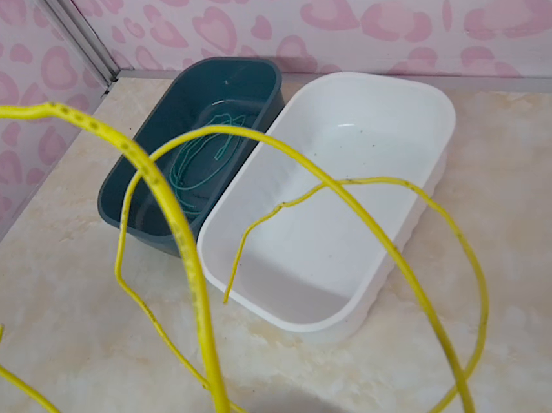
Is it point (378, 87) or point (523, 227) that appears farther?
point (378, 87)

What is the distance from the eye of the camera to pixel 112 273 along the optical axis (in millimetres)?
503

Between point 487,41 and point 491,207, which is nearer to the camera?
point 491,207

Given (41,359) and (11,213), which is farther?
(11,213)

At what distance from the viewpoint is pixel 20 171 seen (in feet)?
2.315

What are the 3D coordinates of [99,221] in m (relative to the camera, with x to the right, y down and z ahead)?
(-0.238, 0.020, 0.560)

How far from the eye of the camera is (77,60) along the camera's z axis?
2.484 ft

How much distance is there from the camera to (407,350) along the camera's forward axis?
35.7cm

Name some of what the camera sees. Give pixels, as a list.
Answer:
- yellow cable (195, 289)

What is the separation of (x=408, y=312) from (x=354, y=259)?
65 mm

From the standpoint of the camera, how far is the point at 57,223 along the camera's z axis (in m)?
0.590

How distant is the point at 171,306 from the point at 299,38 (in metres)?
0.351

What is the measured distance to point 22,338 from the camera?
49.6 cm

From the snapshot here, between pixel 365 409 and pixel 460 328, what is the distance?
93 millimetres

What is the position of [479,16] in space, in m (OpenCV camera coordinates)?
(0.197, -0.176, 0.450)

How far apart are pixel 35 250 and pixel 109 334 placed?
0.207 m

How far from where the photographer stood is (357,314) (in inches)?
13.46

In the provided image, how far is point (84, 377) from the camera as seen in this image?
0.439 meters
